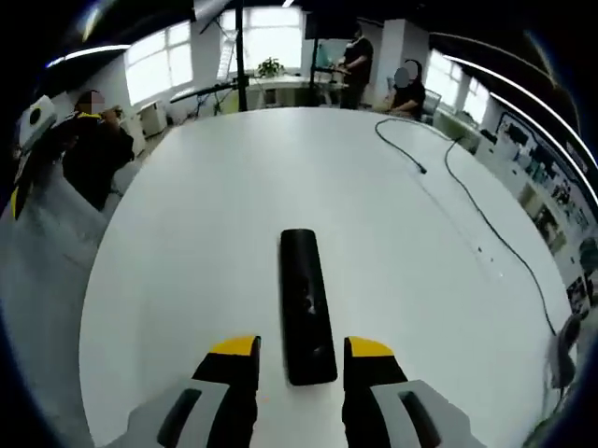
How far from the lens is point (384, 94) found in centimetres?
248.8

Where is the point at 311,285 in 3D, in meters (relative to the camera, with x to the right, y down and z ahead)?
(0.011, 0.039, 0.175)

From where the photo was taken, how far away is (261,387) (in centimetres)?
12.9

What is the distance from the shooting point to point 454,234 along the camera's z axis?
0.812ft

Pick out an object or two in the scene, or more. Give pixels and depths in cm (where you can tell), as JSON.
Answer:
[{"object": "broad white desk", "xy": [187, 215], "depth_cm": 24.7}, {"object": "black cable", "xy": [485, 218]}, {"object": "black remote control", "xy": [306, 306], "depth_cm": 16.3}]

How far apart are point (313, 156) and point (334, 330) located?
31.2cm

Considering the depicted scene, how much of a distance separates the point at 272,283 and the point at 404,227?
19.3 cm

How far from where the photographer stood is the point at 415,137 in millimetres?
531

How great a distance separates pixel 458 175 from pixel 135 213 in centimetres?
74.2

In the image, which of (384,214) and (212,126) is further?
(212,126)

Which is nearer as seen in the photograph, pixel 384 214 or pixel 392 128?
pixel 384 214

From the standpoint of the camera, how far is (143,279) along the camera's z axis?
0.591 feet

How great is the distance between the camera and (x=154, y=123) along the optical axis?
2.566 m

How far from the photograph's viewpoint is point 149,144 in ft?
7.933

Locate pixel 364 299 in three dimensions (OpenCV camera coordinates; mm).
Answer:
(66, 58, 185)

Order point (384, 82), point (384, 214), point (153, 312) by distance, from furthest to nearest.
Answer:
1. point (384, 82)
2. point (384, 214)
3. point (153, 312)

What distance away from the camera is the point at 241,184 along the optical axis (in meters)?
0.292

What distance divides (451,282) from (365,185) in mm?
202
